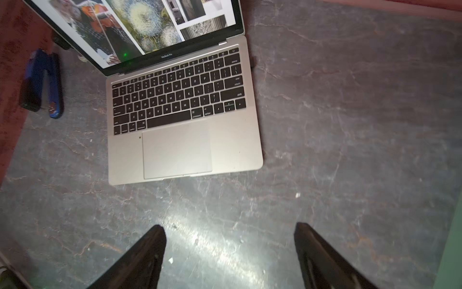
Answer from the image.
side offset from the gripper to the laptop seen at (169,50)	0.12 m to the left
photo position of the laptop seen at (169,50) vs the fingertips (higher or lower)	higher
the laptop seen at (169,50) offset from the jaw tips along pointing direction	0.28 m
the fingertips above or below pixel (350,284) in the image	above
